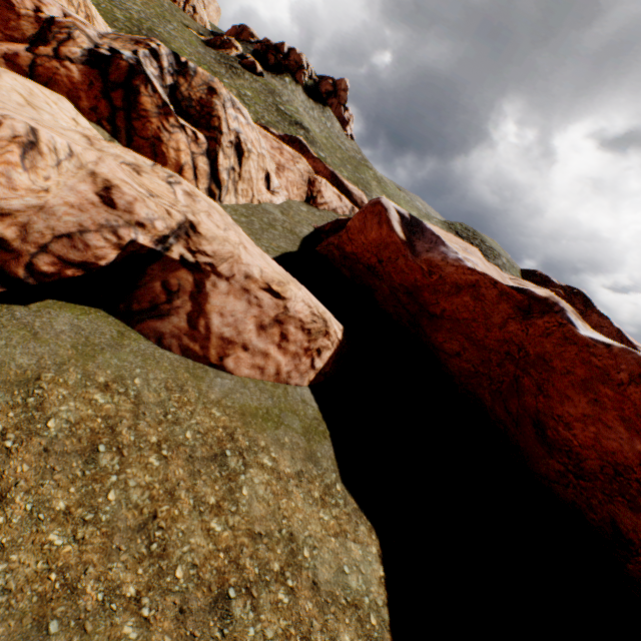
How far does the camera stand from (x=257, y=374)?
11539 millimetres

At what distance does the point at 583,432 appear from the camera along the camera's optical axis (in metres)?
12.7

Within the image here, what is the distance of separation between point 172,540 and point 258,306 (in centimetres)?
734

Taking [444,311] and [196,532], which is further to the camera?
[444,311]

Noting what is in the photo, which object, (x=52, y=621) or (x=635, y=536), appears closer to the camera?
(x=52, y=621)

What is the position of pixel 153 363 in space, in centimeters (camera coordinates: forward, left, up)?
(981, 511, -130)

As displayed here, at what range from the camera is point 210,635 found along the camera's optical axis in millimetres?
6121

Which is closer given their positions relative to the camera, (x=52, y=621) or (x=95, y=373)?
(x=52, y=621)

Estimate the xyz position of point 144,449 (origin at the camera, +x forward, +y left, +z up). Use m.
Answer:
(7.93, 4.35, -3.18)

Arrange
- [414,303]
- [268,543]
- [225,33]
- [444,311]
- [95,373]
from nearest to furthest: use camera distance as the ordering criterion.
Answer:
[268,543], [95,373], [444,311], [414,303], [225,33]

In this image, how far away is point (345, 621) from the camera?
738 centimetres

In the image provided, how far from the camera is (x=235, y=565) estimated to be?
23.4ft

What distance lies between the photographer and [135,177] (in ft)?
36.7

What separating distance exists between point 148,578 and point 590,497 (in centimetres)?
1640

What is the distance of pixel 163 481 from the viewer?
7625mm

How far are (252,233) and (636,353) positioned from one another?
18802 mm

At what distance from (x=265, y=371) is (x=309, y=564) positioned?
5906 mm

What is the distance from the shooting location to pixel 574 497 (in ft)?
45.5

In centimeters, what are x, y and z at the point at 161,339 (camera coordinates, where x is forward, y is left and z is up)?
(1044, 517, -60)

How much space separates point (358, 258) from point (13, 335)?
17.1 meters

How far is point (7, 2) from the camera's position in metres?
15.0

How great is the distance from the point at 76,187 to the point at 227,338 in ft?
20.0

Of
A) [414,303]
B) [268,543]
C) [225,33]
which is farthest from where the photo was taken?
[225,33]
